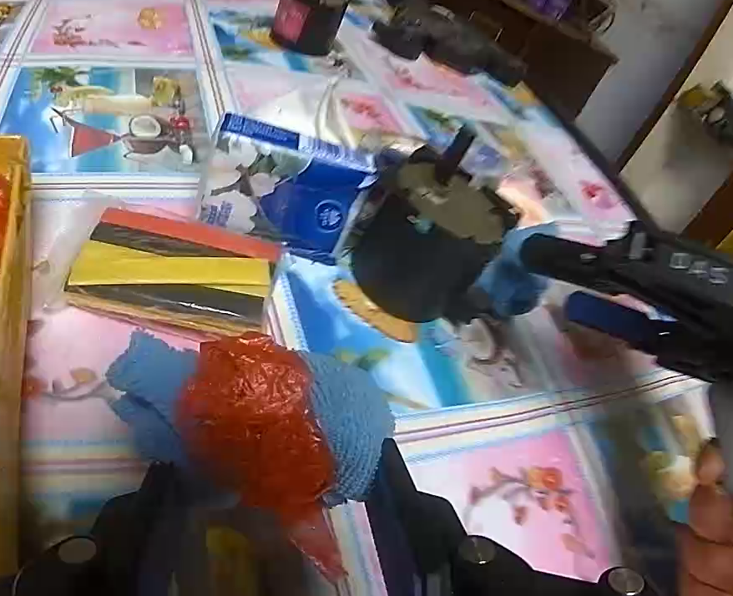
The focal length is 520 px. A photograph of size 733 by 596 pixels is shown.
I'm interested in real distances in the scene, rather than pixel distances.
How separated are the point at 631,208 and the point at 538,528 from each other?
399 millimetres

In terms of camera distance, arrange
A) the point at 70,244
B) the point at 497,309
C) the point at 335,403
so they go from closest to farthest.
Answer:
the point at 335,403, the point at 70,244, the point at 497,309

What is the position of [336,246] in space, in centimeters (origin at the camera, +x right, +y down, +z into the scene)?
(-1.4, -2.5, 25.2)

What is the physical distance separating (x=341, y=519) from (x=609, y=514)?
0.150 m

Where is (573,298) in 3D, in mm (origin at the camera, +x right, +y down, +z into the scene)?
(124, -1, 290)

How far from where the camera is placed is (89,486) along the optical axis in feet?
0.478

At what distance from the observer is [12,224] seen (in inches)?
5.81

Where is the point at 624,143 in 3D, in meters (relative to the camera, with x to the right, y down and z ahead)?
(0.916, -0.532, 1.577)

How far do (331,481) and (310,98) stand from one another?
0.707 feet

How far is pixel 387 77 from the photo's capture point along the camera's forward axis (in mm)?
448

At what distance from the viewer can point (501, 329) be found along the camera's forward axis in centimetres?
28.2

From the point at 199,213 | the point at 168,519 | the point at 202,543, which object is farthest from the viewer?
the point at 199,213

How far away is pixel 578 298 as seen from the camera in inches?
11.31

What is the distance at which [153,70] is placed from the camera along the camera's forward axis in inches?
12.53

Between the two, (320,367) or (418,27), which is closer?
(320,367)

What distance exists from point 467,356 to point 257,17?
392 mm

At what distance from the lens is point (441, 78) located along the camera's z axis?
0.502 metres

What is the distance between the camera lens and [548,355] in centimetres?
28.4

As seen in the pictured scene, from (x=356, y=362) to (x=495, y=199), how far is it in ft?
0.352

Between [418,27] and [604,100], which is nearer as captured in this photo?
[418,27]

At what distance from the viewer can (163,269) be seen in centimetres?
19.2

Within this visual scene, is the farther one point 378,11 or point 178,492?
point 378,11

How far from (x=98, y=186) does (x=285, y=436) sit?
0.198 meters
